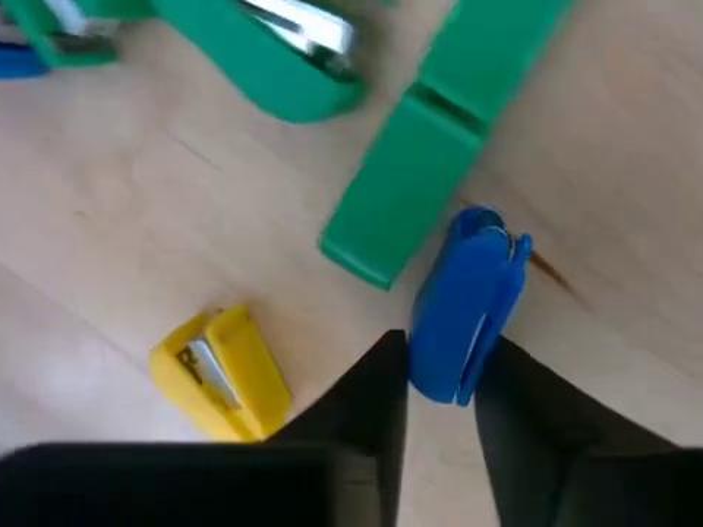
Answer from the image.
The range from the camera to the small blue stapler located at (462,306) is 9.0 cm.
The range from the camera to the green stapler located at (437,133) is 8.5 cm.
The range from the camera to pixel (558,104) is 8.6 cm.
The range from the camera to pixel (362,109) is 9.6 cm.
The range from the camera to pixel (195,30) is 8.6 cm.
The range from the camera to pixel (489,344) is 9.0 cm.
